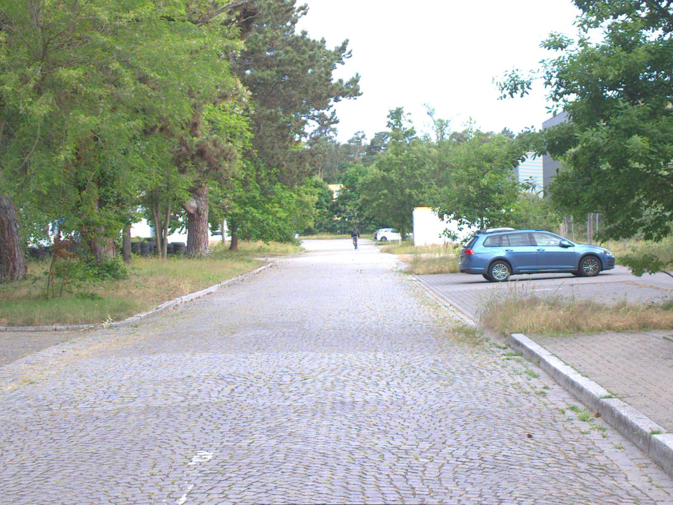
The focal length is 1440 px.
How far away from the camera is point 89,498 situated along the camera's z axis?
8495mm

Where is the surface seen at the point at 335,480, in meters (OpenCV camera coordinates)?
(0.00, 1.40, 8.90)

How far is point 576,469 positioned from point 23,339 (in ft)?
45.3

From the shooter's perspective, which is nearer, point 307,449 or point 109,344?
point 307,449

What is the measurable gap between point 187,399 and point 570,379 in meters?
3.85

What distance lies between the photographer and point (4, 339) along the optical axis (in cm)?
2192

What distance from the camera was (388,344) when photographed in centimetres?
1933

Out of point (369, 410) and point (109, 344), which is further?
point (109, 344)

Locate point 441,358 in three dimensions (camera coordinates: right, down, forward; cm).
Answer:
(125, 126, 1727)

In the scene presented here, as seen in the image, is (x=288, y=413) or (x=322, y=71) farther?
(x=322, y=71)

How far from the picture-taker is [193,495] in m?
8.38

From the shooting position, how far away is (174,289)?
3384 centimetres

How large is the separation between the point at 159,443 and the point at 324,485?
2167 millimetres

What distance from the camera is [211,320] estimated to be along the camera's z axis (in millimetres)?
25714

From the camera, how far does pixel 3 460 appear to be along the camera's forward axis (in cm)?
1007

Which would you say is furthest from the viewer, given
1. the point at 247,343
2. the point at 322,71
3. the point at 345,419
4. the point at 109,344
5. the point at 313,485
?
the point at 322,71

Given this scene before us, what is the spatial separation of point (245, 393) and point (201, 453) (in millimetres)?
3678

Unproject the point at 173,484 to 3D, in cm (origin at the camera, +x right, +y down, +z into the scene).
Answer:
(-99, 140, 876)

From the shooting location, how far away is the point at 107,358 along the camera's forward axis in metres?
18.2

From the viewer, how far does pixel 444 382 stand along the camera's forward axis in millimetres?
14811

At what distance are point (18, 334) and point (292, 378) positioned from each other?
9184 millimetres

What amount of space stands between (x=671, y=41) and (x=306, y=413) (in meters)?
11.8

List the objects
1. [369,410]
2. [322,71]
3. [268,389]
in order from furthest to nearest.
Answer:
[322,71] > [268,389] > [369,410]
